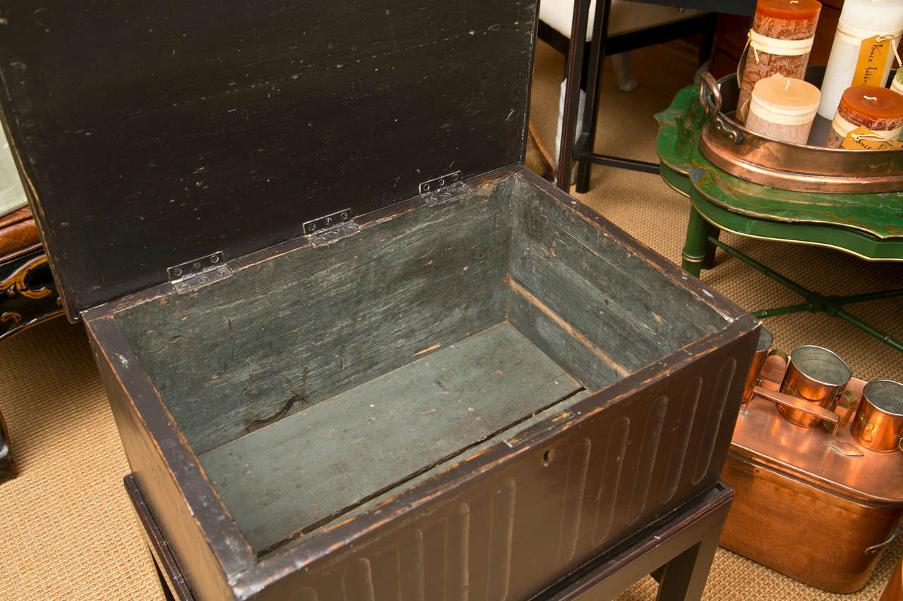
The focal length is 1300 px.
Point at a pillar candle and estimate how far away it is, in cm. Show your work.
Pixel: (782, 108)
Opposite edges: (750, 110), (816, 106)
Span in the image = √((816 − 750)² + (110 − 106)²) = 66 px
Actual span ≈ 7.5 cm
Distance from the camera = focal length × actual span / span in the image = 1300 × 7.5 / 66 = 147.7 cm
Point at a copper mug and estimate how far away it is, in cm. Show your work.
Pixel: (813, 382)
Opposite edges: (796, 424), (827, 349)
Span in the image = √((827 − 796)² + (424 − 349)²) = 81 px
Actual span ≈ 8.6 cm
Distance from the camera = focal length × actual span / span in the image = 1300 × 8.6 / 81 = 138.0 cm
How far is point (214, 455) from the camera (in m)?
1.229
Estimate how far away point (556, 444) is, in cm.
99.6
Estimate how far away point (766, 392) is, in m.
1.361
